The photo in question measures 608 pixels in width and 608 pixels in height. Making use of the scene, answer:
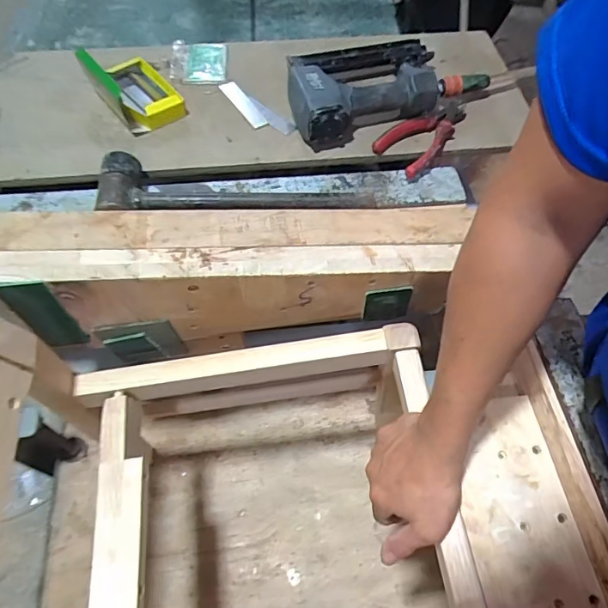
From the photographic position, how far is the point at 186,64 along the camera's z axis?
0.705m

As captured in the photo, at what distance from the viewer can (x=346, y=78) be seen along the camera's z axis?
70.0cm

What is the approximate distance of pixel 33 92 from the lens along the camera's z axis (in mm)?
687

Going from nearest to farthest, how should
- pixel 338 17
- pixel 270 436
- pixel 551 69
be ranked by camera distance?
pixel 551 69
pixel 270 436
pixel 338 17

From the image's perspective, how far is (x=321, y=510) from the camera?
863 mm

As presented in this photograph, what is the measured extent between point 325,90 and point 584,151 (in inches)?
15.79

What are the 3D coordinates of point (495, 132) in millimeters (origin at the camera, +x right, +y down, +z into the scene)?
(267, -238, 664)

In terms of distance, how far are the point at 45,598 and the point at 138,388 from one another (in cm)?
54.0

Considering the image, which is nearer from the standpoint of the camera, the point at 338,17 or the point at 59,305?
the point at 59,305

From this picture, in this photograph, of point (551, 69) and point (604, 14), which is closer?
point (604, 14)

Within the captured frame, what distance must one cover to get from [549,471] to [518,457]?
3.3cm

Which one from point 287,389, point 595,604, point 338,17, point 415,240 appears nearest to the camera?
point 595,604

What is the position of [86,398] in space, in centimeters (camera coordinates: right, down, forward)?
(-25.9, 11.2, 56.8)

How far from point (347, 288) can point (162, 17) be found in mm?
826

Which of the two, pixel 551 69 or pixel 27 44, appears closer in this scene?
pixel 551 69

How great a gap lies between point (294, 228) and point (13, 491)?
1.060 m

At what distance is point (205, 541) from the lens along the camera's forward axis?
847mm

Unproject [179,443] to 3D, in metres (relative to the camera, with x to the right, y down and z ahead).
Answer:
(-0.246, 0.275, 0.942)

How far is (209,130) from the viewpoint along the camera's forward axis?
2.175 feet

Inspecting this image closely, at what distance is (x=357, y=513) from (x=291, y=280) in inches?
20.58

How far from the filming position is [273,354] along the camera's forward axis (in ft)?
1.835

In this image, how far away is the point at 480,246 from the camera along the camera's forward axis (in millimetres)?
347

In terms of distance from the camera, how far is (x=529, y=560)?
45.5 centimetres
